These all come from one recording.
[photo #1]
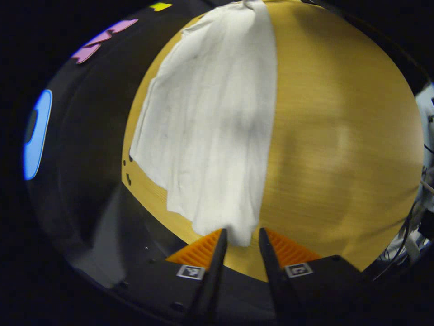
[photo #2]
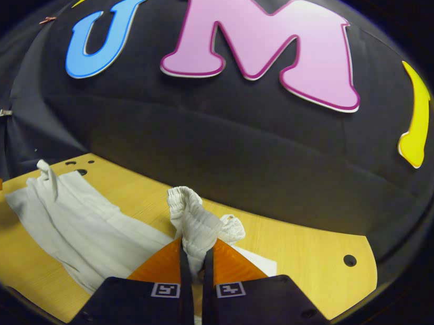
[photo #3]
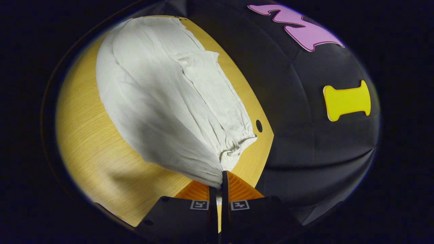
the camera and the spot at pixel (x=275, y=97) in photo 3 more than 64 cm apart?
no

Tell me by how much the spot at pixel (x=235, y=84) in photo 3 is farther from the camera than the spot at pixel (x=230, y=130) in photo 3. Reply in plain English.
The front-to-back separation from the spot at pixel (x=230, y=130) in photo 3 back to the spot at pixel (x=235, y=84) in photo 3 is 11.4 cm.

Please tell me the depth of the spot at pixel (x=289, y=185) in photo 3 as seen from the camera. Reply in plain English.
The camera is separated from the spot at pixel (x=289, y=185) in photo 3 by 36.9 cm.

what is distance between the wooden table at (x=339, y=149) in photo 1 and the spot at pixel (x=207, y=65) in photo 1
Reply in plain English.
As the crow flies, the wooden table at (x=339, y=149) in photo 1 to the spot at pixel (x=207, y=65) in photo 1 is 23.6 cm.

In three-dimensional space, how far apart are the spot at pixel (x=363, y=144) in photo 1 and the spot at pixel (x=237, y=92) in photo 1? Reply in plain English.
distance from the spot at pixel (x=363, y=144) in photo 1 to the spot at pixel (x=237, y=92) in photo 1 is roughly 14.6 cm

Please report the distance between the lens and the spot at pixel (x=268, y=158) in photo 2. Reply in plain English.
Measured from the camera, the spot at pixel (x=268, y=158) in photo 2 is 40.7 cm away.

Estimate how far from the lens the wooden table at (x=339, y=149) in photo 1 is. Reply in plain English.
The wooden table at (x=339, y=149) in photo 1 has a depth from the camera of 9.1 cm.

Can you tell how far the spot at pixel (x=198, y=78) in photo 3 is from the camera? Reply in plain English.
From where the picture was taken, the spot at pixel (x=198, y=78) in photo 3 is about 21.5 cm away.

